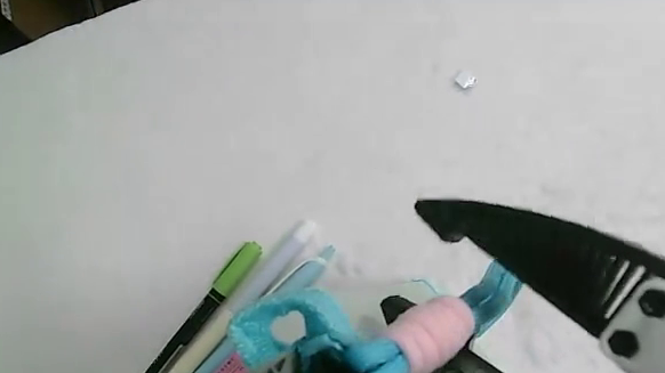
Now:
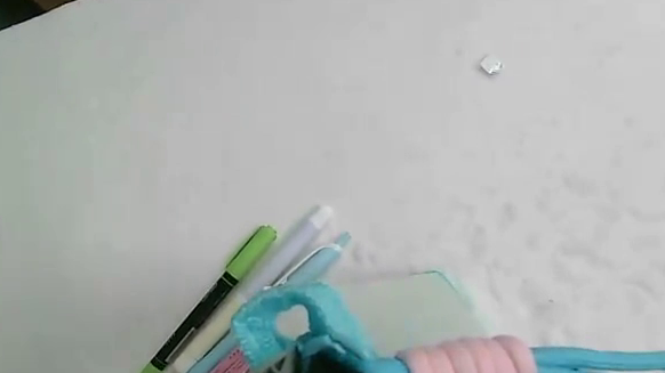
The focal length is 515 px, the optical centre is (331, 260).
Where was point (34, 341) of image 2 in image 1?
[26, 364]
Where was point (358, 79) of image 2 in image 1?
[337, 99]
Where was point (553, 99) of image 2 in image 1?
[525, 111]
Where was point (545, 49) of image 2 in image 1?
[515, 64]
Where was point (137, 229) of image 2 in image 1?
[127, 251]
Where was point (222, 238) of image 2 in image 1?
[209, 256]
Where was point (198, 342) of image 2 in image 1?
[186, 359]
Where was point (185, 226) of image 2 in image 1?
[173, 246]
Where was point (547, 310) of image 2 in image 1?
[531, 315]
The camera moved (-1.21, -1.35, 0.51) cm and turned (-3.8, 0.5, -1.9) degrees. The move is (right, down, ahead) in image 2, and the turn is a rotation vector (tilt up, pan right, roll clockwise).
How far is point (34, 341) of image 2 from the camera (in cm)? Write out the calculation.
Same point in image 1: (26, 364)
Lens distortion: small
With the camera's turn undone = (26, 364) rotated by (3.8, -0.5, 1.9) degrees = (20, 319)
Parallax in y = 319 − 341 = -22 px
Pixels from centre = 319 − 260 = 59 px
Depth = (focal length × move down − pixels from centre × move ahead) ÷ parallax = (515 × (-1.35) − 59 × 0.51) ÷ (-22) = (-695.25 − 30.09) ÷ (-22) = -725.34 ÷ (-22) = 33.0 cm
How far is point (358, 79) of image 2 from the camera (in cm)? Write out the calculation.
Same point in image 1: (337, 99)
Lens distortion: small
With the camera's turn undone = (337, 99) rotated by (3.8, -0.5, 1.9) degrees = (339, 61)
Parallax in x = 339 − 358 = -19 px
Pixels from centre = 339 − 331 = 8 px
Depth = (focal length × move right − pixels from centre × move ahead) ÷ parallax = (515 × (-1.21) − 8 × 0.51) ÷ (-19) = (-623.15 − 4.08) ÷ (-19) = -627.23 ÷ (-19) = 33.0 cm
